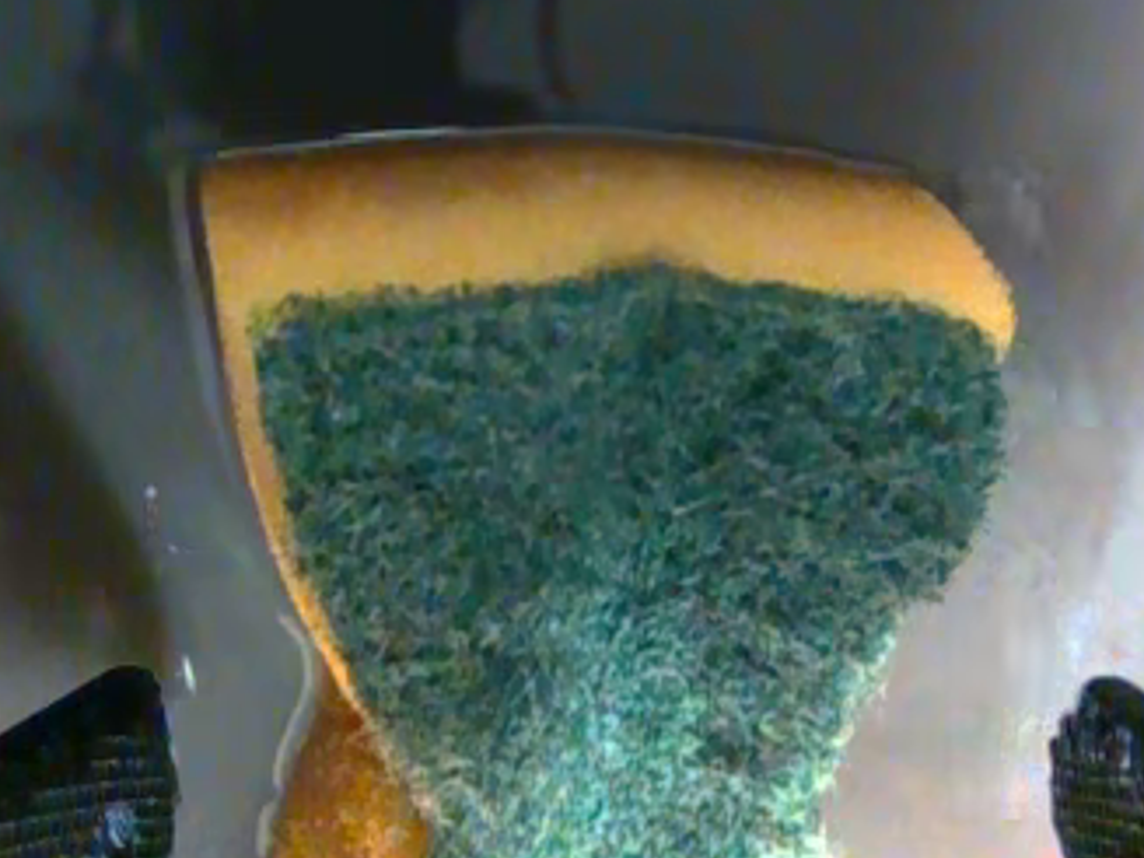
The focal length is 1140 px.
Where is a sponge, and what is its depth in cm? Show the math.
Position in the image: (613, 358)
Endpoints: (274, 548), (967, 548)
Size in pixels = 967 − 274 = 693 px
Real size ≈ 5.0 cm
Distance = focal length × real size ÷ size in pixels = 1140 × 5.0 ÷ 693 = 8.2 cm
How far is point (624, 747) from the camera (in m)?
0.087
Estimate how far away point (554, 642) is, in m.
0.083
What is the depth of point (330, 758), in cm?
10.1
